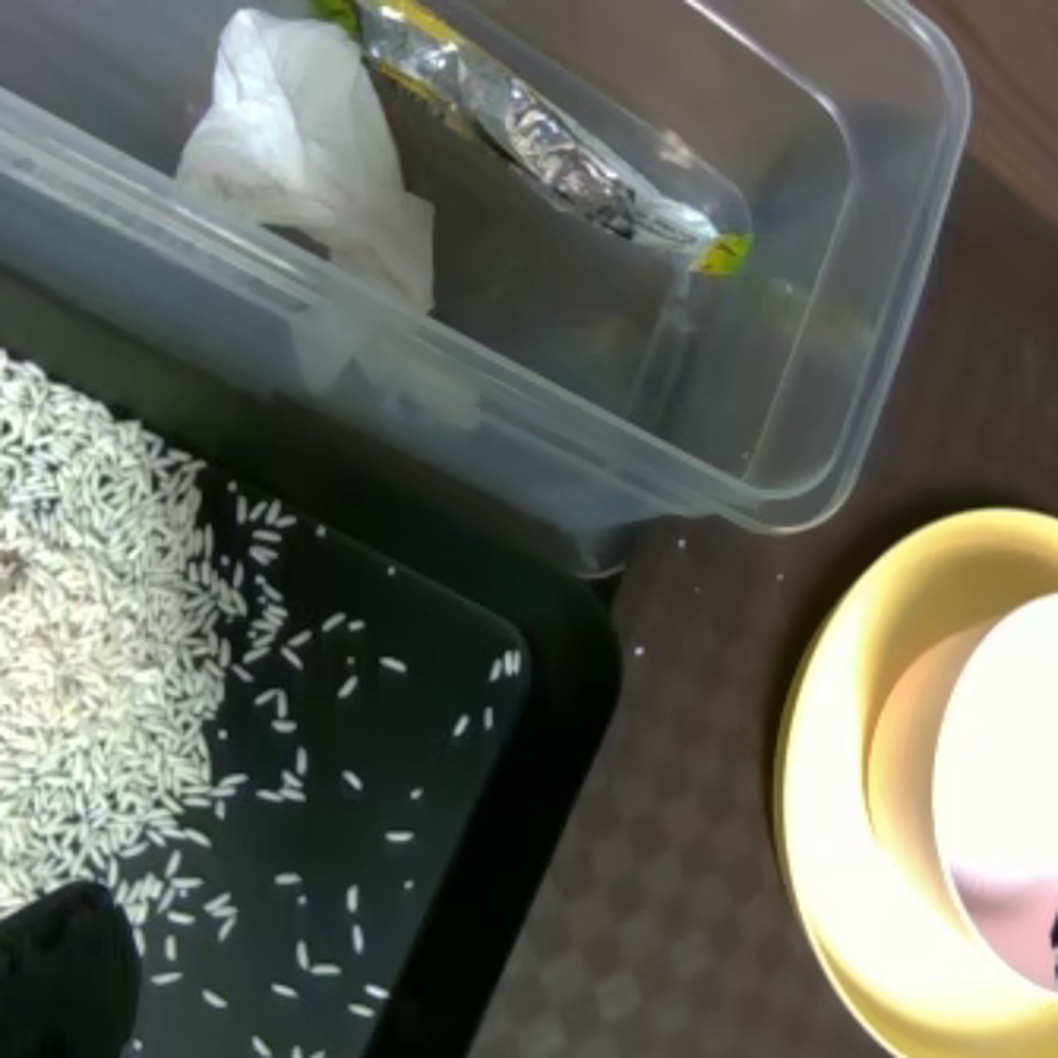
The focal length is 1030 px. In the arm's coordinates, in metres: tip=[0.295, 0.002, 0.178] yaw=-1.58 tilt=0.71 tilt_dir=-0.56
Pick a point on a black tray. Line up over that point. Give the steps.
Black tray: at (465, 601)
Where the gripper would land: (287, 787)
Error right in the image ≈ 0.046 m
Error up in the image ≈ 0.049 m
Image right, in the arm's axes = (cos(yaw), sin(yaw)) = (cos(-1.58), sin(-1.58)) = (-0.009, -1.000)
Image up, in the arm's axes = (-sin(yaw), cos(yaw)) = (1.000, -0.009)
Move = error right × image right + error up × image up = 0.046 × (-0.009, -1.000) + 0.049 × (1.000, -0.009) = (0.049, -0.046) m
Target = tip + move = (0.295, 0.002) + (0.049, -0.046) = (0.344, -0.044) m
Length of the move = √(0.049² + (-0.046)²) = 0.067 m
Already lined up (within 0.02 m)? 0.067 ≥ 0.02, so no
